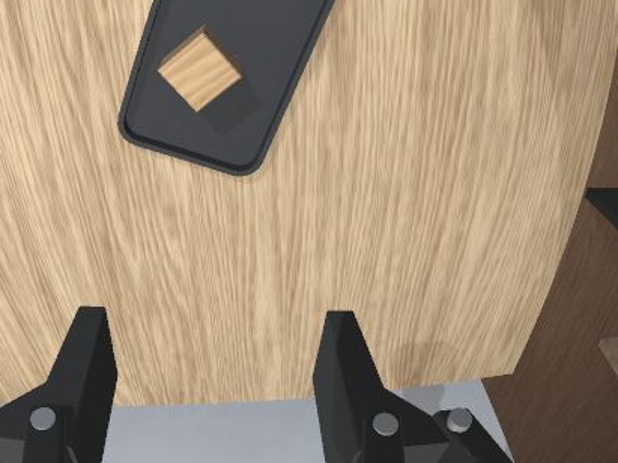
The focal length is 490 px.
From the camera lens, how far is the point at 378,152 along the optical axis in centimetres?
39.9

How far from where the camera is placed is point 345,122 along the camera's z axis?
0.380m

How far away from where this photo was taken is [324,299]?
1.573ft

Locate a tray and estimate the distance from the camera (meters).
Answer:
(253, 15), 0.321 meters

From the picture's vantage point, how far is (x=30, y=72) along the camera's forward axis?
1.028 ft

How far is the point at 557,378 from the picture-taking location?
202.5cm

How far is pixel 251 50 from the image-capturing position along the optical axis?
33.4 cm

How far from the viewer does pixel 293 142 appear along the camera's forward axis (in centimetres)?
38.3

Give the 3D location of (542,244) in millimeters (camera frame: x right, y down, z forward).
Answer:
(249, 10, 481)

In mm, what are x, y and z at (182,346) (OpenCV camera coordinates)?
(-131, 121, 490)

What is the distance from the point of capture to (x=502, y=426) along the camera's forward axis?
2.185m

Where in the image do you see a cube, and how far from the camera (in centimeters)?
(200, 68), 29.8 centimeters
